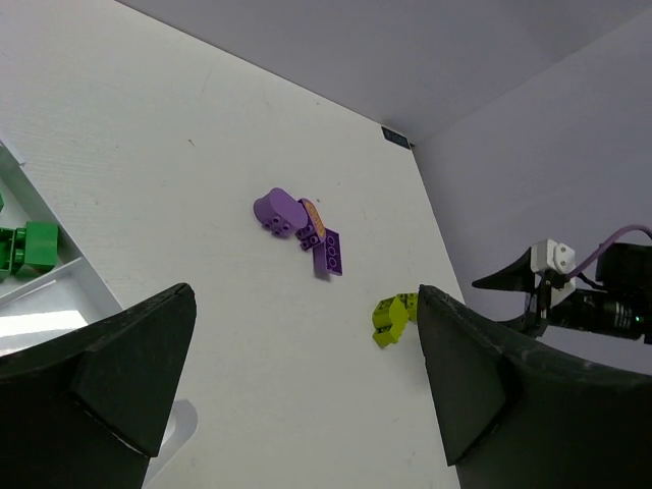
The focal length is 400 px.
Suppose the picture is rotated 360 degrees. Which side of the gripper would the purple rounded plastic brick at column 279, row 213 then be on, right or left?
left

Which way should I slide the crop box to centre the white ridged plastic tray at column 57, row 303, left or right?
left

Which side of the white ridged plastic tray at column 57, row 303 would you tap to send it away from the middle of the picture, left or right?
right

